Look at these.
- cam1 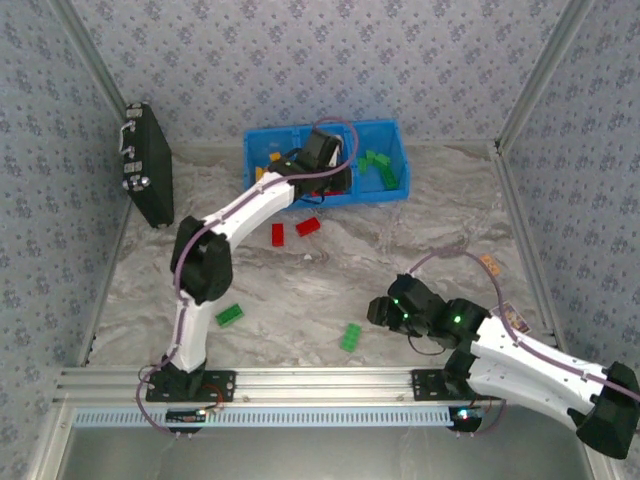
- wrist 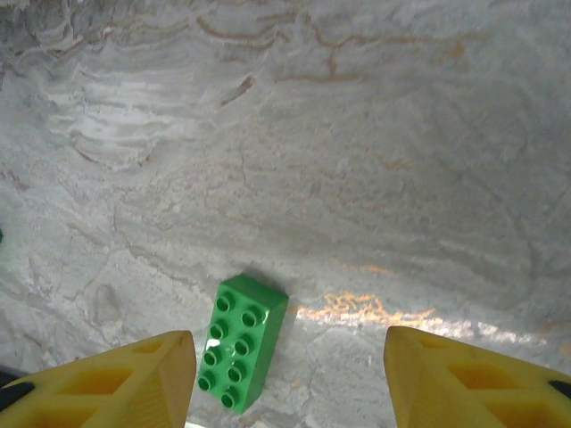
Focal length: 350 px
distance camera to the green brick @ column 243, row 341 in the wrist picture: 16.8 cm.
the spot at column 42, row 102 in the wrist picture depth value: 26.8 cm.
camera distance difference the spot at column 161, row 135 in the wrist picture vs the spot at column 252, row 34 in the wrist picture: 3.6 cm.
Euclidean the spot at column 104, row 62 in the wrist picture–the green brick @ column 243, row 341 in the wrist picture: 20.1 cm.
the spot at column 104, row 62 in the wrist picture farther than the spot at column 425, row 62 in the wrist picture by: 9.0 cm.
